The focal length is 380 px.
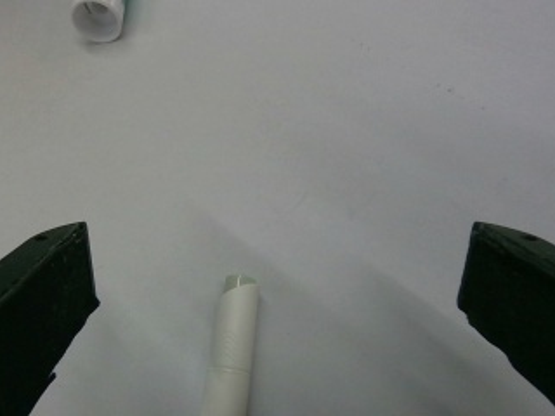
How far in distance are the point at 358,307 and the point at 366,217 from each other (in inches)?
1.30

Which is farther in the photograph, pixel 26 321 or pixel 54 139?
pixel 54 139

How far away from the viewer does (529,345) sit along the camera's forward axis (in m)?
0.075

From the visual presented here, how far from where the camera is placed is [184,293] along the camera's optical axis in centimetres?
12.7

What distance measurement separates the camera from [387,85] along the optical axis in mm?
170

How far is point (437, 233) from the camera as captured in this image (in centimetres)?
13.5

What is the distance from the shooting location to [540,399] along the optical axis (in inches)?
4.34

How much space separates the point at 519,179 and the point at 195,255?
120mm

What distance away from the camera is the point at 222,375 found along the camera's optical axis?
4.21 inches

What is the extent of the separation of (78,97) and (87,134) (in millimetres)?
26

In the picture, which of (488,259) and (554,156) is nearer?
(488,259)

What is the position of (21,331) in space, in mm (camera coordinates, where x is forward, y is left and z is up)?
(61, 44, -21)

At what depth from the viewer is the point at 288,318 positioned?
12.3cm

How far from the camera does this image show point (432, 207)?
0.140 metres

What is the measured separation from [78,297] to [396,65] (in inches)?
6.34

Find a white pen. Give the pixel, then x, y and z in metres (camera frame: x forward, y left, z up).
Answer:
(236, 345), at (0.113, 0.012, -0.041)

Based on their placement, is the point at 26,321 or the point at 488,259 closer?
the point at 26,321

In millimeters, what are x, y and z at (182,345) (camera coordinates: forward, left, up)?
(119, 31, -45)
